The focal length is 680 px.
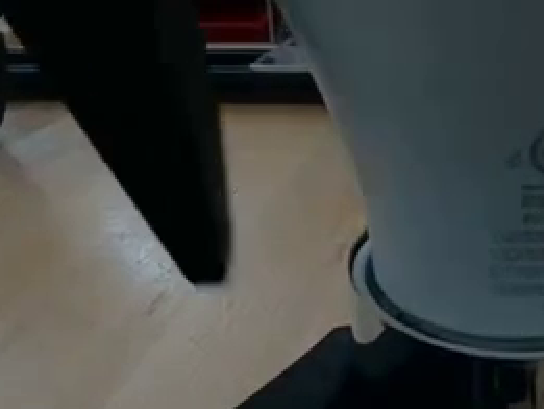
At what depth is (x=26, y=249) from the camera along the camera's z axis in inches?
11.15

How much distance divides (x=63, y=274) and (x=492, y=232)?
0.715ft

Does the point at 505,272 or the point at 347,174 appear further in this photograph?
the point at 347,174

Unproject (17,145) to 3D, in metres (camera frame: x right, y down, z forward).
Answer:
(-0.132, -0.031, 0.403)

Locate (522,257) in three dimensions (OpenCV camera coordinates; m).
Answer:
(0.025, 0.005, 0.065)

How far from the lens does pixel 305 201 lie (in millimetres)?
294

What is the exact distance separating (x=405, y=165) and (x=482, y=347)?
2.3cm

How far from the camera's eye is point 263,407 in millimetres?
78

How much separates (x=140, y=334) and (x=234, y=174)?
0.425ft

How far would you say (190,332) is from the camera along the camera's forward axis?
8.51 inches

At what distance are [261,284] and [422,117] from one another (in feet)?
0.594

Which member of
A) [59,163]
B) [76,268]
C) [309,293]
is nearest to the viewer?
[309,293]

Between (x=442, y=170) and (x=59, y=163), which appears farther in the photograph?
(x=59, y=163)

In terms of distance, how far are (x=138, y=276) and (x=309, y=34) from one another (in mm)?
198

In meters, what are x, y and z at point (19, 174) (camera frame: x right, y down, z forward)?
(-0.117, -0.014, 0.360)

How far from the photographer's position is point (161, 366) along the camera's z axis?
0.203m

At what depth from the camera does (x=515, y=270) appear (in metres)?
0.067

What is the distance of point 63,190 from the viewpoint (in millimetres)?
334

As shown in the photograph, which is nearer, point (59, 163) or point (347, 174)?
point (347, 174)

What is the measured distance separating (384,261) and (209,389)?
12.3cm

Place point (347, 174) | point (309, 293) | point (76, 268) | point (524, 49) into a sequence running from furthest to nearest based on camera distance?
point (347, 174), point (76, 268), point (309, 293), point (524, 49)

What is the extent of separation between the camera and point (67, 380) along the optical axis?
0.666ft

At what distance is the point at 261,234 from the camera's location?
0.892 feet
